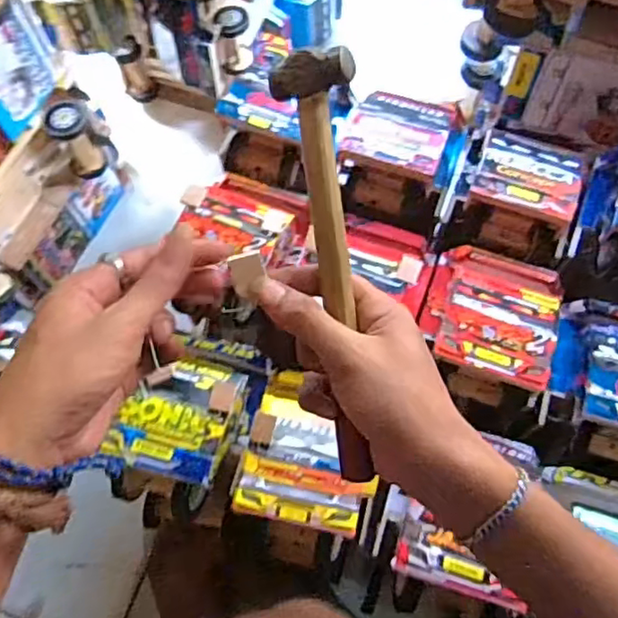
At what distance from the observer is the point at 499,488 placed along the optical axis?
12.48 inches

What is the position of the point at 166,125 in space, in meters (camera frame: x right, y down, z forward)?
(-0.244, -0.314, 1.081)

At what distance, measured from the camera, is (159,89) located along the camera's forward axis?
3.421 feet

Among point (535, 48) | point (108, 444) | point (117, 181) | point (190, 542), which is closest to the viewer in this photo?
point (108, 444)

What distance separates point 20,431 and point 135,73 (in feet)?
2.79

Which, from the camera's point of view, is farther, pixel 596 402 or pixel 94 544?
pixel 94 544

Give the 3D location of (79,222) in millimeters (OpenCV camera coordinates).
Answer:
(-336, -126, 926)

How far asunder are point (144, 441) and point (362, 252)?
0.867ft

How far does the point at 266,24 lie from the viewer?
38.50 inches

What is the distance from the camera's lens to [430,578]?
19.18 inches

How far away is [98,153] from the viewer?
2.776 ft

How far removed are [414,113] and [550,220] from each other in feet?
0.60

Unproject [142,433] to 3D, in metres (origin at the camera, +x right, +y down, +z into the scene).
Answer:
(-0.141, 0.105, 0.537)

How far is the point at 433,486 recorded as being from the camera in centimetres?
32.7

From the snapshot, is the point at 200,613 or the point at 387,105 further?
the point at 200,613

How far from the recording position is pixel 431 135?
25.39 inches

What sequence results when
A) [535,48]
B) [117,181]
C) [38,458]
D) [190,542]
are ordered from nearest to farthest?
1. [38,458]
2. [535,48]
3. [190,542]
4. [117,181]

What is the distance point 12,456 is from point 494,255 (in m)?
0.48

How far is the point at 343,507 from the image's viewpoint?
511 mm

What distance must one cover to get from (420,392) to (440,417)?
0.053 feet

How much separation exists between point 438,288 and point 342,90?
9.90 inches

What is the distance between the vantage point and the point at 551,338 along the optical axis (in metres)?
0.56

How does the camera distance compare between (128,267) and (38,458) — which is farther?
(128,267)
